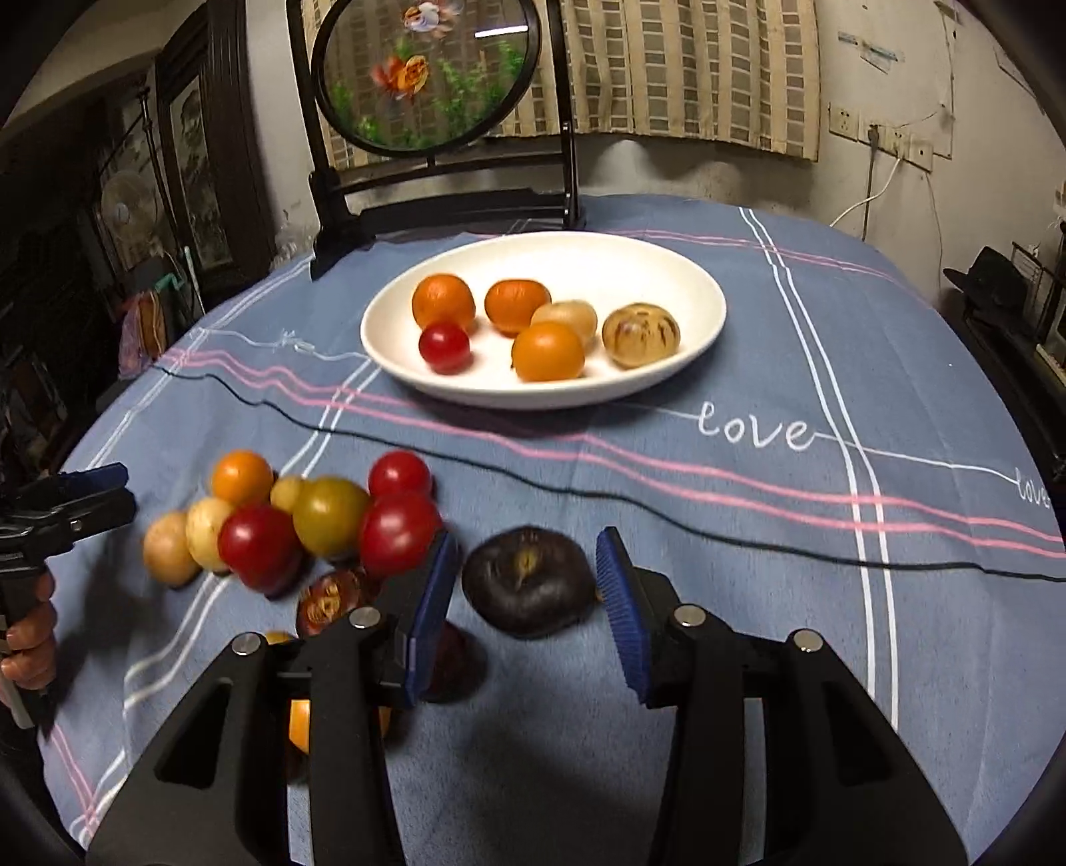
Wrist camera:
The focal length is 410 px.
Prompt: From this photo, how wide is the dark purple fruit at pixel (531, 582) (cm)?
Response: 4.5

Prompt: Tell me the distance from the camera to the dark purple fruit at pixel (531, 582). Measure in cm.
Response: 13.5

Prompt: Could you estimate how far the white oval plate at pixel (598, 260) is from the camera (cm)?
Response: 33.7

